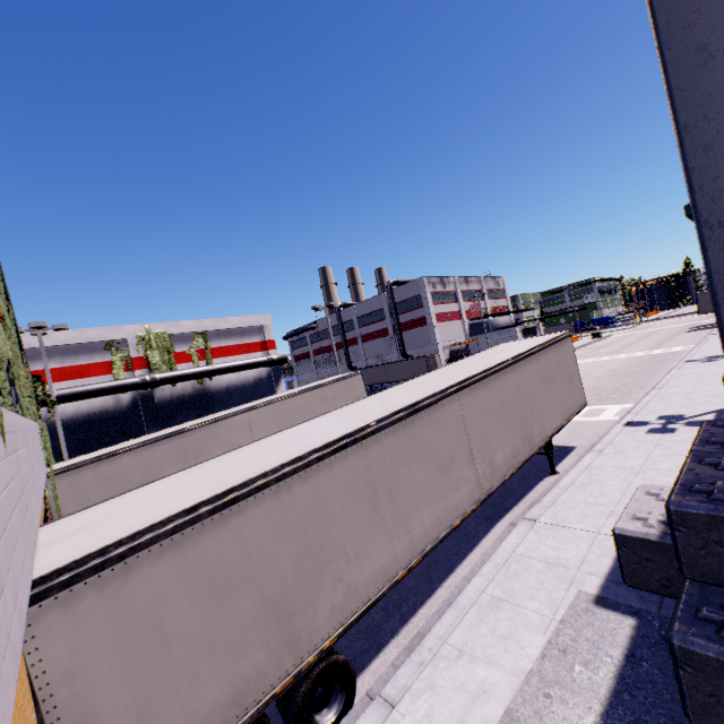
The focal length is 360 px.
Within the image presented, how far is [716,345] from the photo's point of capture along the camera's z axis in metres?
27.9

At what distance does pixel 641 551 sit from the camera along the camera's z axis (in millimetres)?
5617

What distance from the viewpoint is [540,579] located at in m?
6.68

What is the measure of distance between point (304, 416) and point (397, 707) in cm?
1485

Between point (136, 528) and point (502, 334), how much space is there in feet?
181

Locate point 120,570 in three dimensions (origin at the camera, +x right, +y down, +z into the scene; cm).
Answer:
(-264, 228, 396)

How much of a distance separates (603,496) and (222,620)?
8.84 m

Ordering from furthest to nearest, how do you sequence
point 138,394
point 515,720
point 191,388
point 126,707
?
1. point 191,388
2. point 138,394
3. point 515,720
4. point 126,707

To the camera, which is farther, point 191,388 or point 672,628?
point 191,388

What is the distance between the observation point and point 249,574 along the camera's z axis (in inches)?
190

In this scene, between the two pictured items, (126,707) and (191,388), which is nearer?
(126,707)

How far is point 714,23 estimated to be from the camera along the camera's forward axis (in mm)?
473

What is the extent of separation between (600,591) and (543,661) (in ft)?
5.99

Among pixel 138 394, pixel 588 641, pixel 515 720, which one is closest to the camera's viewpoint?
pixel 515 720

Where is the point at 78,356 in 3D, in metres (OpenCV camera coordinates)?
(-19.66, -0.35, 25.11)

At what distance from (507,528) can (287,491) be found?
612 cm

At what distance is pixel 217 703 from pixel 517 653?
4.18 metres

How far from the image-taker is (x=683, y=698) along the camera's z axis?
150 inches

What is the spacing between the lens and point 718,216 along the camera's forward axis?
50cm

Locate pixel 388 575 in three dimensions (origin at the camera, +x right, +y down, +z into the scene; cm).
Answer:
(47, 373, 634)

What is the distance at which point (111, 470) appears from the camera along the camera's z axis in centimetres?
1373

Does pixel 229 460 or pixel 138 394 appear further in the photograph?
pixel 138 394

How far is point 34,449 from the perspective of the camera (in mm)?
7047
